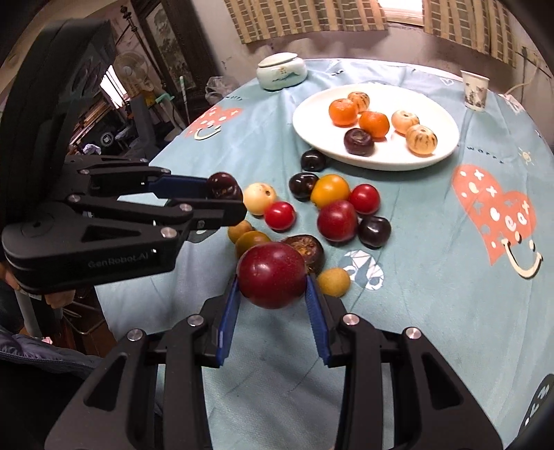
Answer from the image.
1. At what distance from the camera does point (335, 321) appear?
The camera is 7.8cm from point (335, 321).
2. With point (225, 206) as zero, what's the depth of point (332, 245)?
By about 6.9cm.
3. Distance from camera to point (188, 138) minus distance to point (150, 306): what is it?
by 22.4cm
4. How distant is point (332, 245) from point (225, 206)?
Just about 11.5cm.
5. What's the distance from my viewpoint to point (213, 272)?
Roughly 22.0cm.
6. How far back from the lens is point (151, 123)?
Somewhere near 164.4cm.
